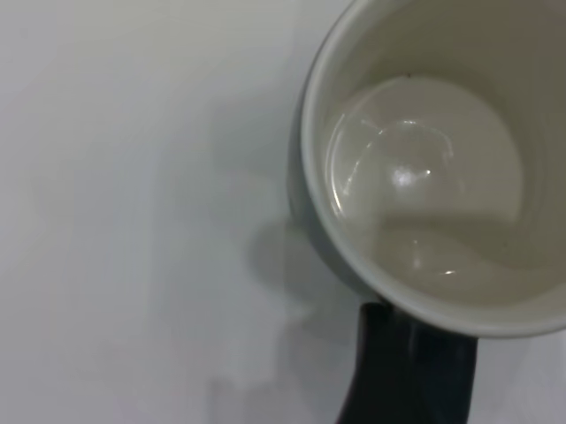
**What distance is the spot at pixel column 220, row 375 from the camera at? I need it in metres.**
Roughly 0.212 metres from the viewpoint.

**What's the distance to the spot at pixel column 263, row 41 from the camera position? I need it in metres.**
Around 0.214 metres.

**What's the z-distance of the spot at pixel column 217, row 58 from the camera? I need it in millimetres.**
Depth: 216 millimetres.

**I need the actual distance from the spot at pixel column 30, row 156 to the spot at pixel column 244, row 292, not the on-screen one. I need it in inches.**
approx 4.1 inches

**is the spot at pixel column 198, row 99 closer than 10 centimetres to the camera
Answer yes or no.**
no

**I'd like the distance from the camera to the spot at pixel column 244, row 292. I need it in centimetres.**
About 21.2 centimetres.

